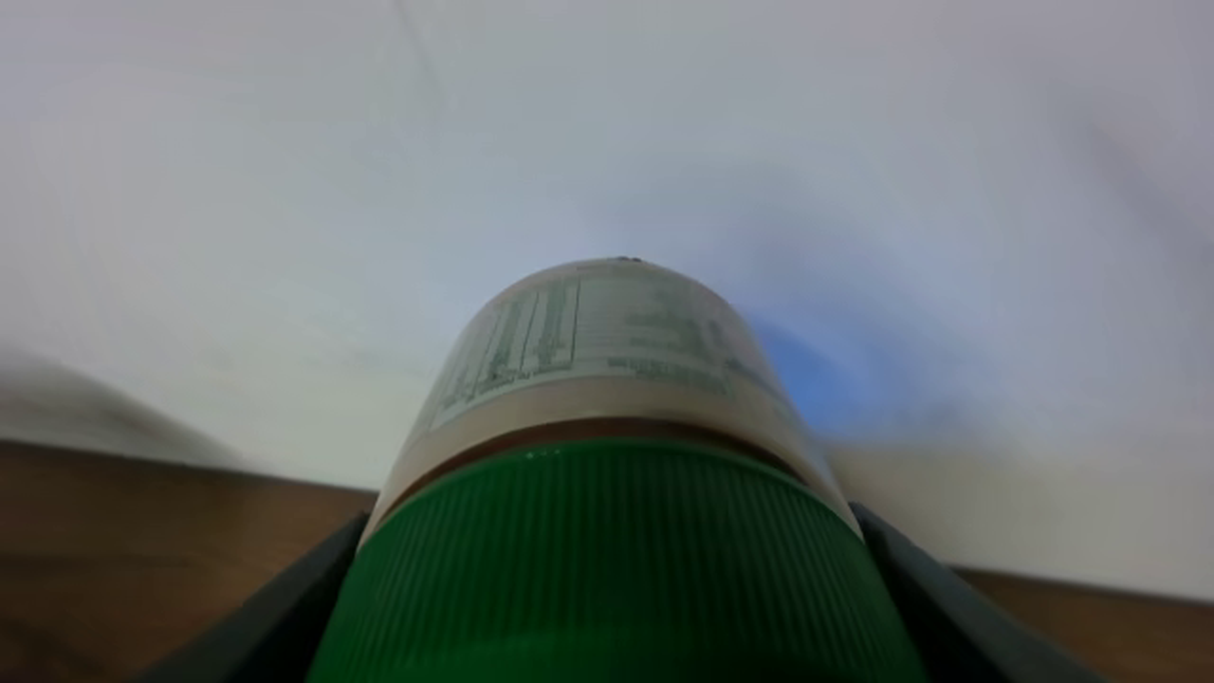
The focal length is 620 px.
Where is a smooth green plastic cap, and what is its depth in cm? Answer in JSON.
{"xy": [600, 558], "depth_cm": 5.1}
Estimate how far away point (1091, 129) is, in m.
0.157
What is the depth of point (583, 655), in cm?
4.9
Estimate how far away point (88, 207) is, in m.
0.247
